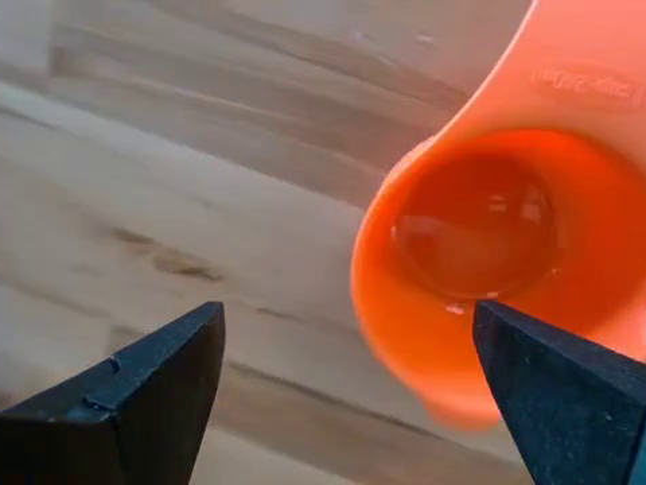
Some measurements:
Input: Which one's nearer, the spot at (613, 418) or the spot at (290, 194)?
Output: The spot at (613, 418).
Input: What distance is the spot at (19, 319) from the camera at?
Output: 8.4 inches.
Input: When you look at this photo, can you tell me which of the two, the spot at (331, 158) or the spot at (10, 286), is positioned farther away from the camera that took it?
Output: The spot at (10, 286).
Input: Of the spot at (557, 398) and the spot at (269, 132), which sits deeper in the scene?
Output: The spot at (269, 132).
